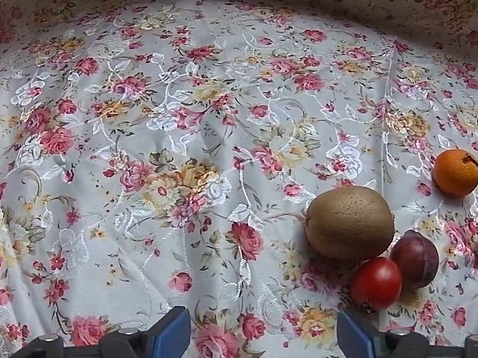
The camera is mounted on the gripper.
Given the kiwi seen at (348, 220) and the red fruit seen at (375, 286), the object that is smaller in reality is the red fruit.
Since the dark purple fruit seen at (416, 257) won't move, the floral cloth seen at (114, 112) must go to the right in the image to meet it.
camera-frame move from the floral cloth seen at (114, 112) to the red fruit seen at (375, 286): 191 mm right, 131 mm down and 54 mm back
from the camera's view, the kiwi seen at (348, 220) is, relative to the floral cloth seen at (114, 112), on the right.
Sliding the kiwi seen at (348, 220) over to the floral cloth seen at (114, 112) would move it in the image in this vertical direction: up.
Vertical direction in the photo, the floral cloth seen at (114, 112) to the dark purple fruit seen at (416, 257): down.
